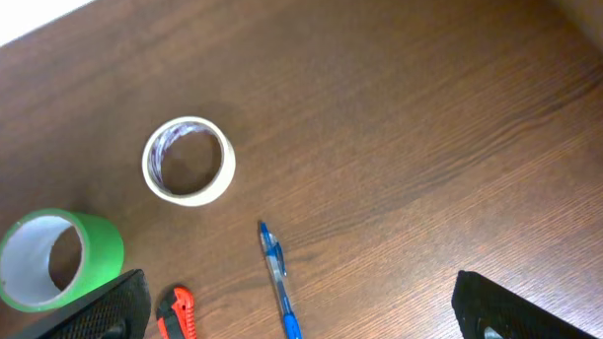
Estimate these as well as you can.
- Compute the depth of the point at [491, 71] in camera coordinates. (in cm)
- I'd estimate 34.7 cm.
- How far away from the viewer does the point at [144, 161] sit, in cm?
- Estimated at 32.5 cm.
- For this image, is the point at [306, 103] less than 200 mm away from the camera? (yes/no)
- no
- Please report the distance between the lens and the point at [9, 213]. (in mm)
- It's 352 mm away.
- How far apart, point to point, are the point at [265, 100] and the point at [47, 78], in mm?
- ~276 mm
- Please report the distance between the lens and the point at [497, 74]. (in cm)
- The camera is 34.5 cm from the point at [497, 74].
